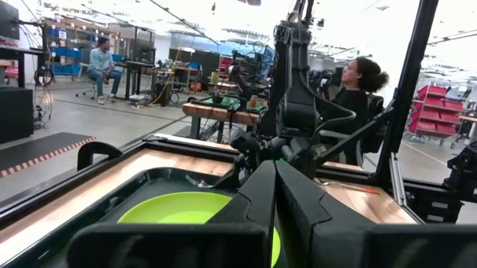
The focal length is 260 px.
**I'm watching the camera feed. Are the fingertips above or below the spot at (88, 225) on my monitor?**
above

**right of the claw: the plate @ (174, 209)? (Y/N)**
N

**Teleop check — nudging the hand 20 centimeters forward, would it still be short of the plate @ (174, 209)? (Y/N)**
Y

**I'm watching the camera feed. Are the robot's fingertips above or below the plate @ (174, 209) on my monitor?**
above

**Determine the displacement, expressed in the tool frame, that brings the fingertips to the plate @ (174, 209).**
15.6 centimeters to the left, 24.2 centimeters down, 28.8 centimeters forward

